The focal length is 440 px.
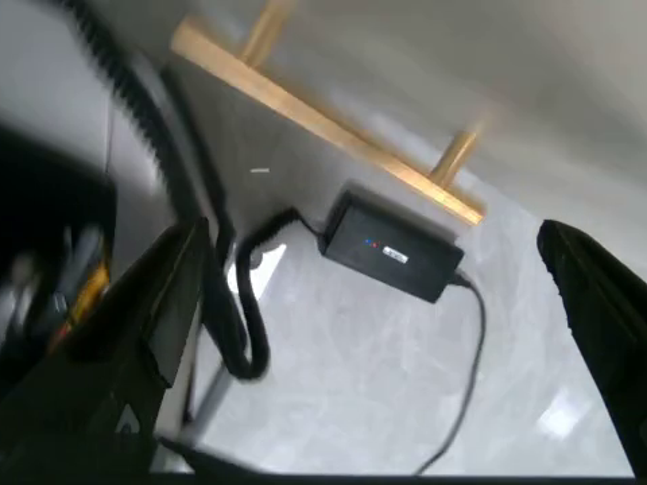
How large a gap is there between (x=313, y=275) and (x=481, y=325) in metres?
0.31

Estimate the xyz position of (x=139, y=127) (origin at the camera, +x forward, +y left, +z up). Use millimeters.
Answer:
(354, 145, 91)

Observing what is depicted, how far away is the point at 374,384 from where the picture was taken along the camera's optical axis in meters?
0.77

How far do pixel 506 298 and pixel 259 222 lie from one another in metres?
0.44

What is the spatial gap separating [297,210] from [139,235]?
0.28m

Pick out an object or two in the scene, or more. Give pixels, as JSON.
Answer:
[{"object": "brass bar handle", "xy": [328, 124]}]

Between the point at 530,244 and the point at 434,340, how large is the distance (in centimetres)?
22.8

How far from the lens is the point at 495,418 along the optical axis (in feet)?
2.74

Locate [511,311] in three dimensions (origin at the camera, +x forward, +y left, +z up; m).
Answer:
(0.755, -0.329, -0.122)

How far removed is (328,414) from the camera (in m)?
0.79

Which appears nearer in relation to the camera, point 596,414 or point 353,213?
point 353,213

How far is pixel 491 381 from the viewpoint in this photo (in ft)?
2.63

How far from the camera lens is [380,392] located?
0.78 metres

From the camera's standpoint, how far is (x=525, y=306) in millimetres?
752

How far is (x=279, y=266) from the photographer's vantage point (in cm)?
66.9

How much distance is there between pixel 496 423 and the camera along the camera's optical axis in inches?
33.15
